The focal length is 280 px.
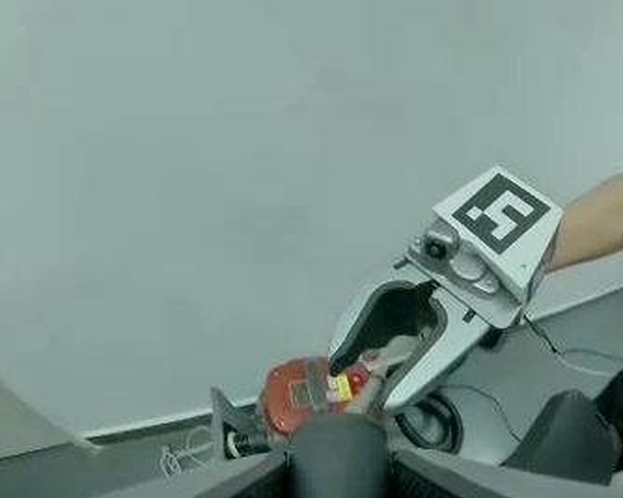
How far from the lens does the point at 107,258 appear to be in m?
0.49

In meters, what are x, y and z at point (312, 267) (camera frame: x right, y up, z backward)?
(0.002, -0.044, -0.675)

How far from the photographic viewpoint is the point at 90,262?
48.5cm

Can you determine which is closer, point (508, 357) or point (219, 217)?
point (219, 217)

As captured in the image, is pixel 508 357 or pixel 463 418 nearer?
pixel 463 418

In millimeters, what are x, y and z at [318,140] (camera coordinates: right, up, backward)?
(9, 192, -503)

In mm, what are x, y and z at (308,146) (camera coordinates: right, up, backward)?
(-6, 182, -505)

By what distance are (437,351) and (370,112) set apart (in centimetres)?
45.1

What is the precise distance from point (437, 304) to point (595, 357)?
1.59m

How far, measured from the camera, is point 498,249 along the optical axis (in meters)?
0.17

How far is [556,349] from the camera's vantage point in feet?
3.28

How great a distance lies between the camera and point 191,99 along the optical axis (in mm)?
414

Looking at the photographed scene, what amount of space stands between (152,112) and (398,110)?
40.8 centimetres

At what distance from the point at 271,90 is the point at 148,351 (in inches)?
25.25

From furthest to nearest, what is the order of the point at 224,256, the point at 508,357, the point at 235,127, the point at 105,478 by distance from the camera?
the point at 508,357, the point at 105,478, the point at 224,256, the point at 235,127

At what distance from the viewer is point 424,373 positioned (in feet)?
0.56

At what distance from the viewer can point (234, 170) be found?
19.36 inches

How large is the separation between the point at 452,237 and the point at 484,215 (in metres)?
0.03

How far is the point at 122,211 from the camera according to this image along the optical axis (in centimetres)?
46.5

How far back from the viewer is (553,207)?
0.16m

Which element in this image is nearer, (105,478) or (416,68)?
(416,68)

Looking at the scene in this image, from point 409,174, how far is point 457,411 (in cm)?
79.7

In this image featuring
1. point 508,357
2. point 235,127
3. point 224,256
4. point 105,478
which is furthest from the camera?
point 508,357
